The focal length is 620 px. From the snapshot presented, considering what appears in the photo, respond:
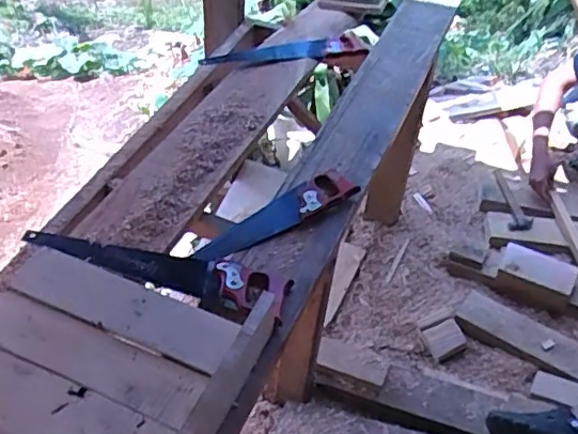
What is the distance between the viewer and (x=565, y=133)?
7.852ft

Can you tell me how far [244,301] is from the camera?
97.5 cm

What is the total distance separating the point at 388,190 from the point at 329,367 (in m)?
0.619

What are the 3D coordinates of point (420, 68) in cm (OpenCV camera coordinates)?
(32.4, -36.5, 151.9)

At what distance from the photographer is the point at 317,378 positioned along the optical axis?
1587 mm

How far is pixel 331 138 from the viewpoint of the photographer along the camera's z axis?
4.246 feet

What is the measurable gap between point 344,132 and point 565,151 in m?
1.355

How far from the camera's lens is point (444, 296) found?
1812 millimetres

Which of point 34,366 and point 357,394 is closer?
point 34,366

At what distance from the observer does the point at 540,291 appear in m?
1.747

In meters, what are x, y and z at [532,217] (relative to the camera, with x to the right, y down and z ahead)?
(0.782, 0.002, 1.976)

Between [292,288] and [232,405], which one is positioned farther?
[292,288]

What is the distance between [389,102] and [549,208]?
0.913m

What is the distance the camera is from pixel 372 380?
1.541 meters

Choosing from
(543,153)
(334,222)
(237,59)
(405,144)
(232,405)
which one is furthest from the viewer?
(543,153)

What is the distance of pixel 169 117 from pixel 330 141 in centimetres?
37.9

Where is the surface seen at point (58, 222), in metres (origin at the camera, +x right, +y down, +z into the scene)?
(-0.422, 0.011, 1.129)

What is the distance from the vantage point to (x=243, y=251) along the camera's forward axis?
1.055 meters

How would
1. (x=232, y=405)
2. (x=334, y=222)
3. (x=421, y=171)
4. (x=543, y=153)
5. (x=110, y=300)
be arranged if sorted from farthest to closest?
1. (x=421, y=171)
2. (x=543, y=153)
3. (x=334, y=222)
4. (x=110, y=300)
5. (x=232, y=405)

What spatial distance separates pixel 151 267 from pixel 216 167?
0.912ft

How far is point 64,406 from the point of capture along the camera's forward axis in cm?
83.0

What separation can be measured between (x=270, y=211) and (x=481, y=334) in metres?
0.860

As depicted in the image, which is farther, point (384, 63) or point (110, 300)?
point (384, 63)
